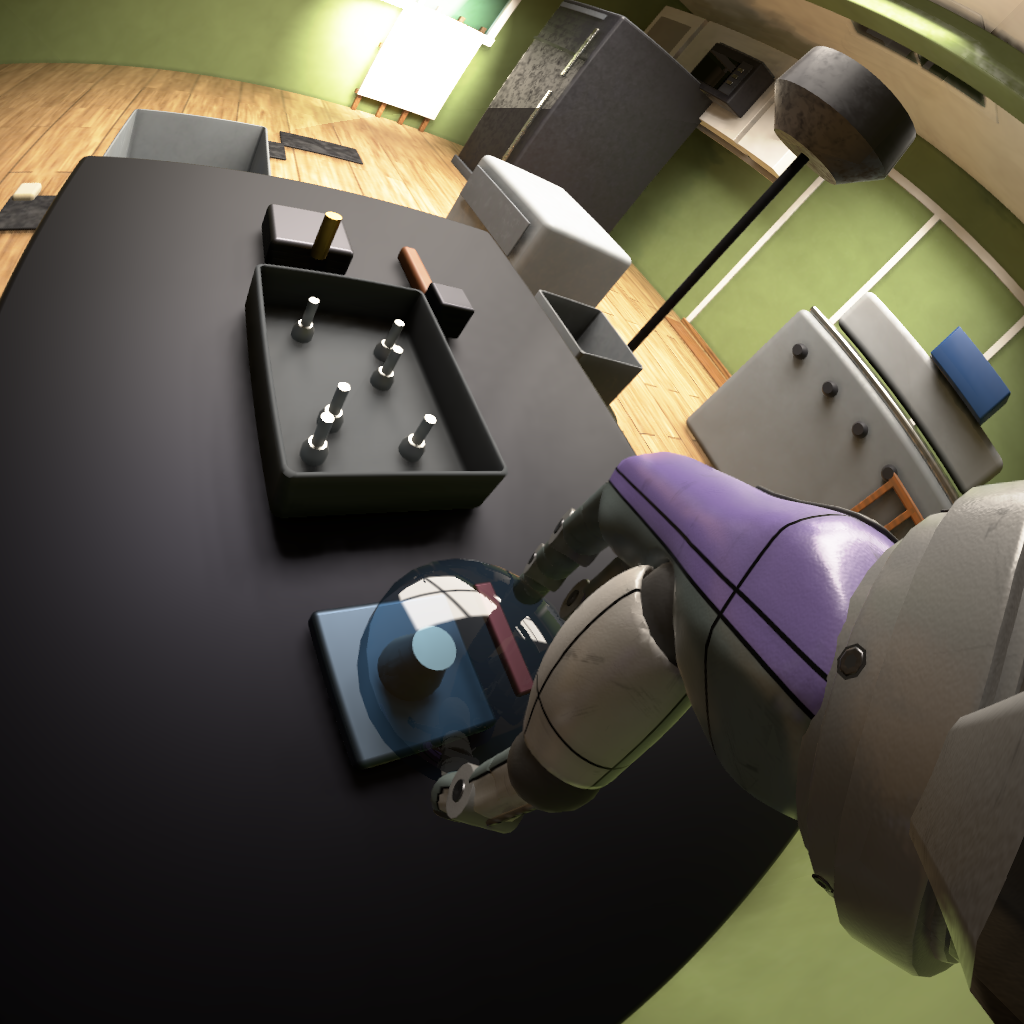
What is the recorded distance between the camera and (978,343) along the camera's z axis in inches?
100.34

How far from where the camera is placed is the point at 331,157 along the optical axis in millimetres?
2807

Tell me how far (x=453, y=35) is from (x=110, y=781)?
226.18 inches

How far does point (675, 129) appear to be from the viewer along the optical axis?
3.501 metres

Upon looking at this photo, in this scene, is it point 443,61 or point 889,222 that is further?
point 443,61

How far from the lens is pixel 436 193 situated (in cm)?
327.3

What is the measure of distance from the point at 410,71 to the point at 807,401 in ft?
15.335

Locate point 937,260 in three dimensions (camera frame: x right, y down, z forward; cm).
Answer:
(330.4, -195.3, 268.1)

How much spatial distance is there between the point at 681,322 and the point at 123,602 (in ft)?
16.646

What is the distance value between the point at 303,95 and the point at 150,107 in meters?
1.928

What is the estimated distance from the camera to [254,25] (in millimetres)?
2666

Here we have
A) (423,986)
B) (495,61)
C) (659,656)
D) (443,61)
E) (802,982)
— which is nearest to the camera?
(659,656)

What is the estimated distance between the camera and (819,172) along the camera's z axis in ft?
4.815

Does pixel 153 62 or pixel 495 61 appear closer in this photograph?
pixel 153 62

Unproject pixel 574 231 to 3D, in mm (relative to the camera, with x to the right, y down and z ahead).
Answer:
(286, -1284, 2104)

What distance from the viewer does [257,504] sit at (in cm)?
39.4

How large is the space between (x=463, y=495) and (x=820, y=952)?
1.365 metres

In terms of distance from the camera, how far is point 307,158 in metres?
2.623

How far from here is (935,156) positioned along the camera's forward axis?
7.996ft

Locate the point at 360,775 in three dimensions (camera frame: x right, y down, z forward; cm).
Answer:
(-10.6, 18.5, 31.8)

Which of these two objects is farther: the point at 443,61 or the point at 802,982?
the point at 443,61

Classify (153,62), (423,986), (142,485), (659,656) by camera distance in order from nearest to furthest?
(659,656), (423,986), (142,485), (153,62)

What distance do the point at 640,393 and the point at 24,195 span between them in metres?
3.405
